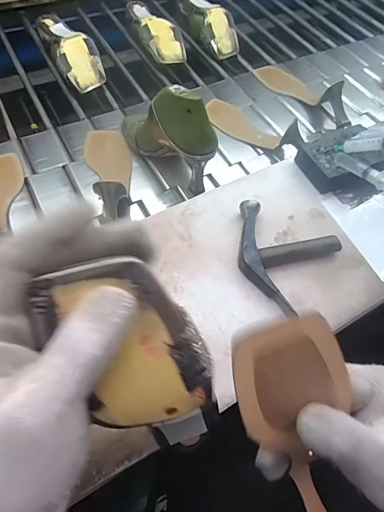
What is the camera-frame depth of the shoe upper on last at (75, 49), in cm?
68.4
